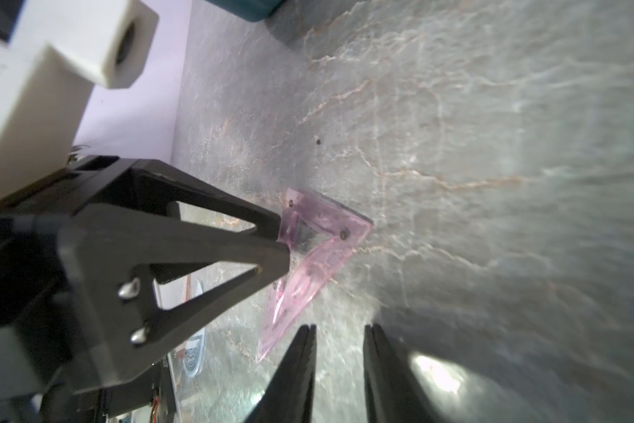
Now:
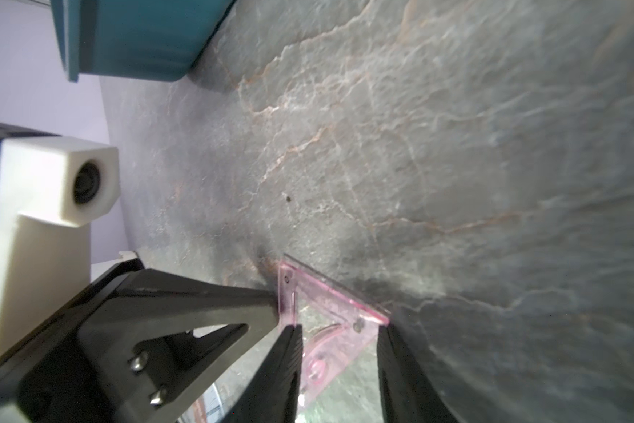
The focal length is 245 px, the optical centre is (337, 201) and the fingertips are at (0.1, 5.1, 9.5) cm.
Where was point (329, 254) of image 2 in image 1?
[338, 196]
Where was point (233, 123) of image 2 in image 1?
[291, 68]
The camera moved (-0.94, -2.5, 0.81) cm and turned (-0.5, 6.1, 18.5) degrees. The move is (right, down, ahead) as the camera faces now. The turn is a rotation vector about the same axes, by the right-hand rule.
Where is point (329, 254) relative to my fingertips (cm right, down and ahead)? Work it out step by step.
Same point in image 1: (338, 196)
Lens distortion: small
With the camera's turn undone = (338, 196) rotated by (0.5, -6.1, -18.5) degrees = (310, 198)
Parallax in y = 198 − 254 = -56 px
Pixels from centre = 198 − 201 = -3 px
Depth = (focal length × move down − pixels from centre × move ahead) / parallax = (245 × (-2.5) − (-3) × 0.81) / (-56) = (-612.5 − (-2.43)) / (-56) = -610.07 / (-56) = 10.9 cm
Right of the camera ≈ -0.3 cm
Down from the camera ≈ 2.2 cm
From the fingertips = (right, down, depth) − fingertips = (-0.3, 2.2, 10.9) − (0.1, 5.1, 9.5) = (-0.4, -2.9, 1.4) cm
Would closing now pinch that exact spot? no
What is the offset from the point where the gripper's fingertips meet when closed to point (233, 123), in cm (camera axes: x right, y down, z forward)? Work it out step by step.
Same point in image 1: (291, 68)
Lens distortion: small, but non-square pixels can throw off triangulation
Estimated depth ≈ 15.8 cm
Right of the camera ≈ -6.7 cm
Down from the camera ≈ -4.7 cm
From the fingertips = (right, down, depth) − fingertips = (-6.7, -4.7, 15.8) − (0.1, 5.1, 9.5) = (-6.8, -9.8, 6.3) cm
Would closing now pinch that exact spot? no
